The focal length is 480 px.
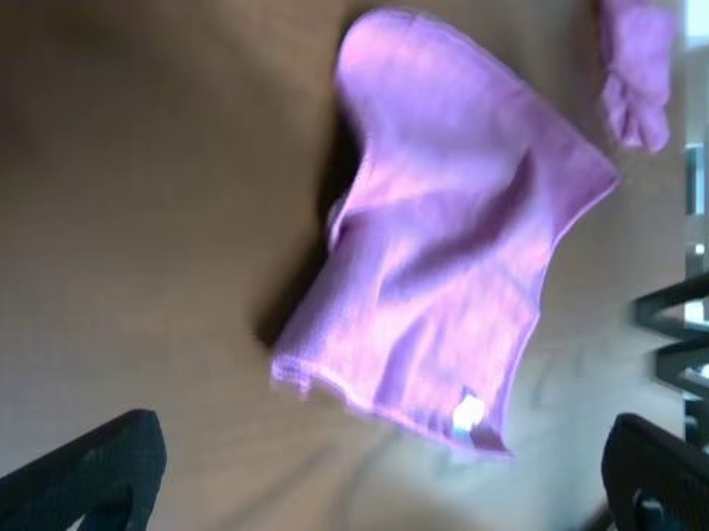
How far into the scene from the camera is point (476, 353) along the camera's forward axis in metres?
0.346

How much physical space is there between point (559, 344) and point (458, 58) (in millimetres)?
286

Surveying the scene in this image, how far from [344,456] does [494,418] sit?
146 mm

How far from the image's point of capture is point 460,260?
0.301 meters

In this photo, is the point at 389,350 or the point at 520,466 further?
the point at 520,466

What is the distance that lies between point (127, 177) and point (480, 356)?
0.263 metres

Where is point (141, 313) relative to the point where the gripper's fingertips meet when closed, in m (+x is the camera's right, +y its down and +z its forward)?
(-0.087, -0.015, 0.096)

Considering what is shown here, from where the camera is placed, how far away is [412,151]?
24.9 cm

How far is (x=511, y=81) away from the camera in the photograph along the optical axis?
0.346 metres

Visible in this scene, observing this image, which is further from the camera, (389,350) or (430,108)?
(430,108)

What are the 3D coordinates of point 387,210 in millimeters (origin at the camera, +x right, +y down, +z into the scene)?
(18, -29, 253)

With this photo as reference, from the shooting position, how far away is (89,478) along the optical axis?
75 mm

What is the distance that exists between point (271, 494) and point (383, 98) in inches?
8.68

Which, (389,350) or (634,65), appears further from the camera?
(634,65)

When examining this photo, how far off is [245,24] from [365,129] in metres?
0.071

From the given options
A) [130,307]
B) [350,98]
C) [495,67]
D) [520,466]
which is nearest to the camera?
[130,307]

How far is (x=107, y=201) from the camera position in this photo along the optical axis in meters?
0.182

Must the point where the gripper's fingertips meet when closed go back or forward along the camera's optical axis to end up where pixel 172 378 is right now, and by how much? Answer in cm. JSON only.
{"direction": "forward", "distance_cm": 10.4}

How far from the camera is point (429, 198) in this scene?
0.306m

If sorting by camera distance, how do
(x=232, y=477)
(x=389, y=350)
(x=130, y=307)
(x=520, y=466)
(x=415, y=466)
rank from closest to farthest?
1. (x=130, y=307)
2. (x=232, y=477)
3. (x=389, y=350)
4. (x=415, y=466)
5. (x=520, y=466)

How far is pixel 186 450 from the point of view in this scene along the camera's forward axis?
8.00 inches

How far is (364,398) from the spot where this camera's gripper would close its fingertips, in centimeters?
17.2

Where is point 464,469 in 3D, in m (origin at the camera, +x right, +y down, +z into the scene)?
(0.080, 0.149, 0.344)

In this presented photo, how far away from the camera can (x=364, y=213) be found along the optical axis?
0.800ft

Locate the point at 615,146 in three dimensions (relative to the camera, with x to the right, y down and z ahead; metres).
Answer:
(0.311, -0.142, 0.554)

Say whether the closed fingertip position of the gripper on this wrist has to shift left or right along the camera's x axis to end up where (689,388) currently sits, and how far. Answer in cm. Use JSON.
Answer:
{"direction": "right", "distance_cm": 13.8}

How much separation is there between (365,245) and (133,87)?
11.7cm
